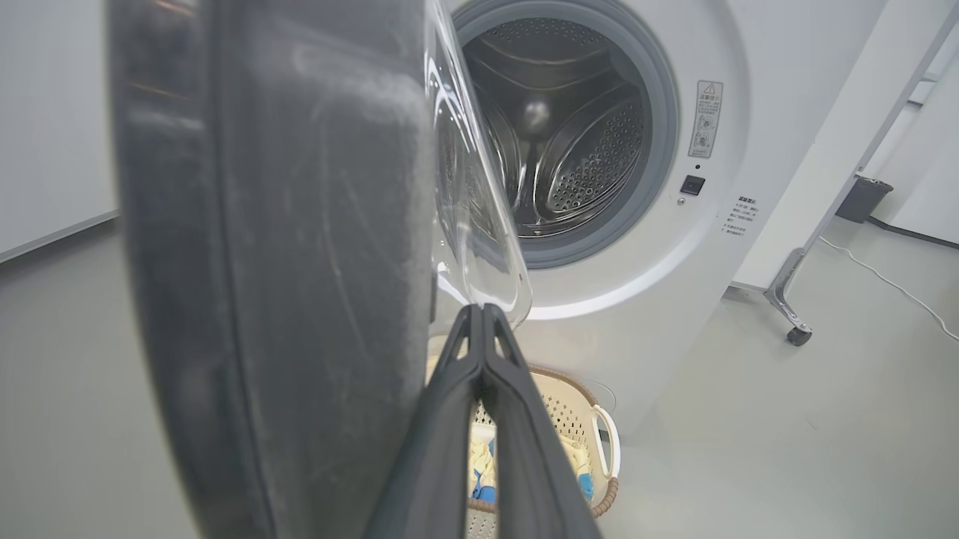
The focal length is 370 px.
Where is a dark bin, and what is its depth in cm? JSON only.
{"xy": [861, 199], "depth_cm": 230.3}
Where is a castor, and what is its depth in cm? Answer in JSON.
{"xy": [794, 329], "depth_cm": 104.0}
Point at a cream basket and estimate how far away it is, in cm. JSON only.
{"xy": [562, 408], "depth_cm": 59.5}
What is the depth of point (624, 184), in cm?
44.1
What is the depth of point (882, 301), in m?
1.391
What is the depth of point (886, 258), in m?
1.866
